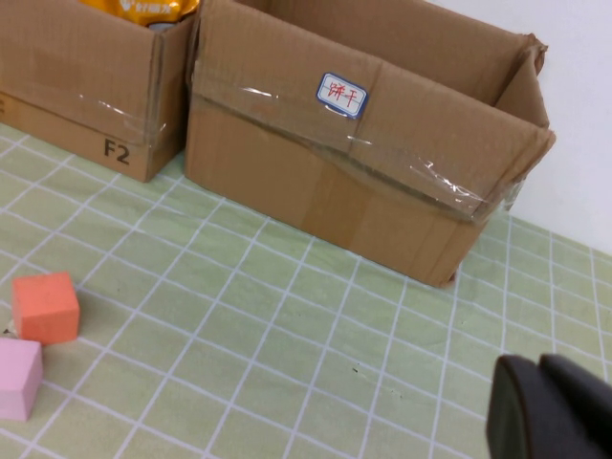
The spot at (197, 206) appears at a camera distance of 22 inches.
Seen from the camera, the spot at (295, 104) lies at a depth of 19 inches.
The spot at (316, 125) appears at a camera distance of 19 inches.
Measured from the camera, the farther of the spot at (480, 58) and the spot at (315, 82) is the spot at (480, 58).
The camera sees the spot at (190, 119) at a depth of 21 inches.
